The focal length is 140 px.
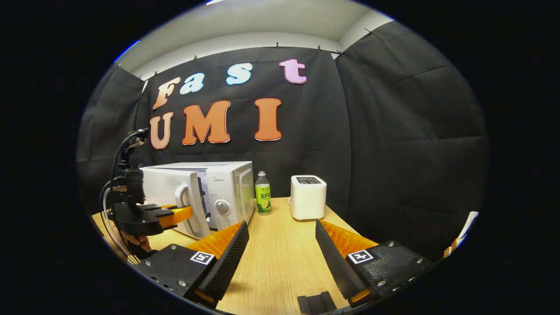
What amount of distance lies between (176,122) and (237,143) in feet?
1.730

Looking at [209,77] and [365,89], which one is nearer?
[365,89]

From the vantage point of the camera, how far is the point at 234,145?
0.787 m

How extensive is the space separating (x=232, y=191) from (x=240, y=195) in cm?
6.1

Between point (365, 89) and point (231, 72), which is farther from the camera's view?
point (231, 72)

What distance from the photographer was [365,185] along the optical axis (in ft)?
2.325

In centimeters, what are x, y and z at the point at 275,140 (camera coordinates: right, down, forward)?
(-3.2, -13.1, 79.7)

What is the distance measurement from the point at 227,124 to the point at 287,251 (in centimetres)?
78.5

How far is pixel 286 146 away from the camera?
31.56 inches

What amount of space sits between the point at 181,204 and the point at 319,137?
776mm

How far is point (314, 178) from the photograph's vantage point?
56.0 cm

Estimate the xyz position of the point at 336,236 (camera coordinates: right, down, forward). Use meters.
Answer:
(0.054, 0.083, 0.110)

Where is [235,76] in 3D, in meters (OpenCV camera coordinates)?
(-0.315, -0.655, 0.761)

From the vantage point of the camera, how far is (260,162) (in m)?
0.800

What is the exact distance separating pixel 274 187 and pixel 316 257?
570mm

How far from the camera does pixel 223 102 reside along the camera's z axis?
767 mm

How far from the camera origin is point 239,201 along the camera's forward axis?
378 millimetres

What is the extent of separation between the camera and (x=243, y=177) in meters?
0.445

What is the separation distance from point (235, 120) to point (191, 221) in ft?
2.225

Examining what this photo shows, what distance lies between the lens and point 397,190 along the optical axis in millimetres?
499
